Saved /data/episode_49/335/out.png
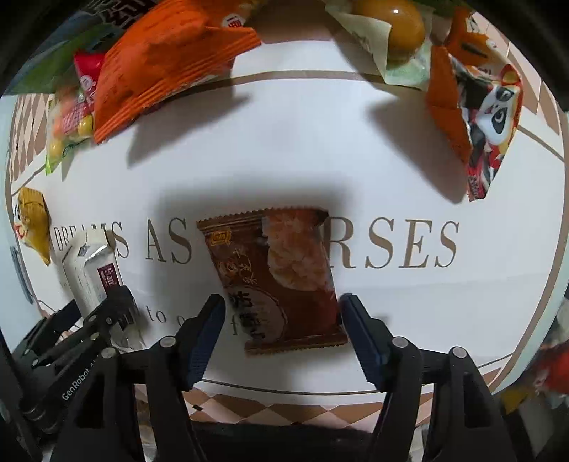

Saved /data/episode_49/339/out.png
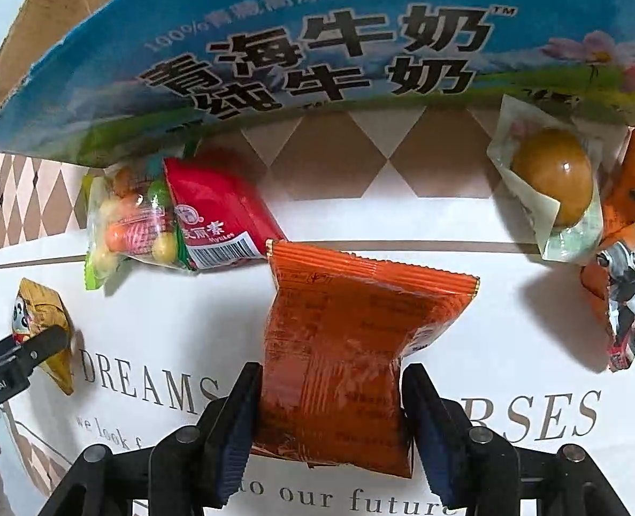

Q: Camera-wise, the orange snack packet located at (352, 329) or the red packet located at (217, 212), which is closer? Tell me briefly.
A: Should be the orange snack packet.
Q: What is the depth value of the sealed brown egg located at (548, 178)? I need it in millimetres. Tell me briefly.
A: Approximately 108 millimetres.
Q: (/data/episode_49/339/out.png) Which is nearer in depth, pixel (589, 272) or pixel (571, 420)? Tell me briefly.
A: Closer: pixel (589, 272)
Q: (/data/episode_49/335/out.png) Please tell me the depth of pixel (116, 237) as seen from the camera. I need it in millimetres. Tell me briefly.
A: Approximately 131 millimetres.
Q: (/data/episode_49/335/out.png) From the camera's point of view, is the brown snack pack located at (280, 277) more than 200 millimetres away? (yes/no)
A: No
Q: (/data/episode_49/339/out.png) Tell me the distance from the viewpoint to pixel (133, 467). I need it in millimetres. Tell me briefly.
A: Around 60 millimetres.
